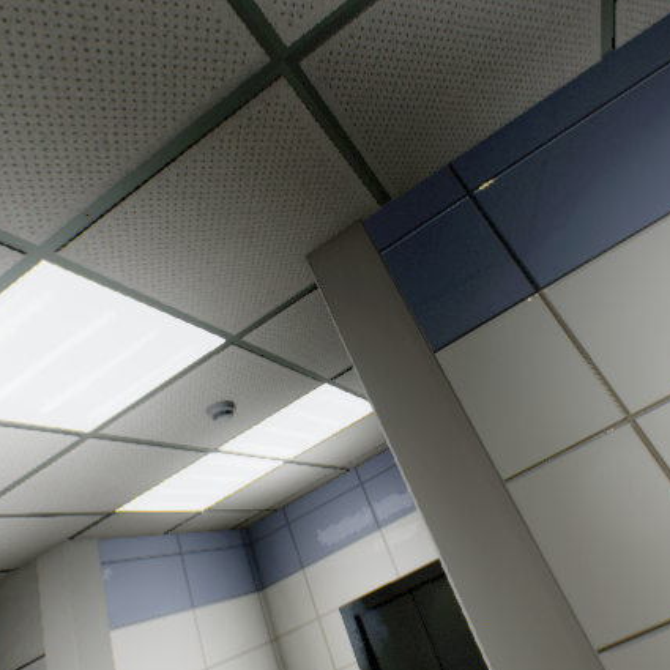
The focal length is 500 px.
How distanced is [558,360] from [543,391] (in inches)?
4.6

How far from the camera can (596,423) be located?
4.98ft

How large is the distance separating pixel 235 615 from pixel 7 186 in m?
4.87

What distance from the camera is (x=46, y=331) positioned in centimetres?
203

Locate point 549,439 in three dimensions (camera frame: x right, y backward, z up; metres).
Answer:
(0.68, -1.57, -0.33)

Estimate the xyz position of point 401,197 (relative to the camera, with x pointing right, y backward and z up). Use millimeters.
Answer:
(283, -2093, 577)

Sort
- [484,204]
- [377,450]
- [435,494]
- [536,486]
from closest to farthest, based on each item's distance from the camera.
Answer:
[536,486] → [435,494] → [484,204] → [377,450]

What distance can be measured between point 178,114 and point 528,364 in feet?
4.38

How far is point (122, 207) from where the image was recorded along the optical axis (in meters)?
1.66

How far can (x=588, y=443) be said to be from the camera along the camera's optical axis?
4.96 feet

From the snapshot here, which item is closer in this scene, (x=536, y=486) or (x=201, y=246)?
(x=536, y=486)

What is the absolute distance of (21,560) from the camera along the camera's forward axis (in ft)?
13.3

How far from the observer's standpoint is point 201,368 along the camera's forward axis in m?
2.66

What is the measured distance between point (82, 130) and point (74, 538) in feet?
12.0

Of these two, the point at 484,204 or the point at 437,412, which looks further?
the point at 484,204

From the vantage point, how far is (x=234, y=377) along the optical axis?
113 inches

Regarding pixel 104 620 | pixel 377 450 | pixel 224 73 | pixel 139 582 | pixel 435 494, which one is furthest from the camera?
pixel 377 450

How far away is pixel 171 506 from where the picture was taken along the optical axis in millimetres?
4323

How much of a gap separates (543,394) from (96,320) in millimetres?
1709

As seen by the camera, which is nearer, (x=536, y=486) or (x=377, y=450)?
(x=536, y=486)

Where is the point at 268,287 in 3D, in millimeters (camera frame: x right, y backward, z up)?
(-292, -2298, 216)

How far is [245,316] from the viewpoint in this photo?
2.42 m

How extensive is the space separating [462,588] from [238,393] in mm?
1847
